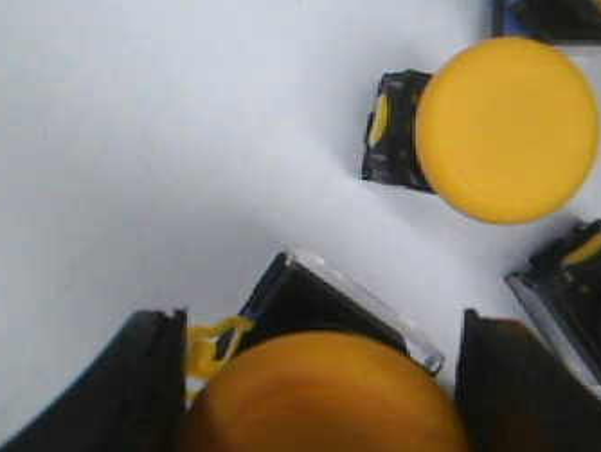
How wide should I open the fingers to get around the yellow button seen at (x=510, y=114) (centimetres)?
3.8
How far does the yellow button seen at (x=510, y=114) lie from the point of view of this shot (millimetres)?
182
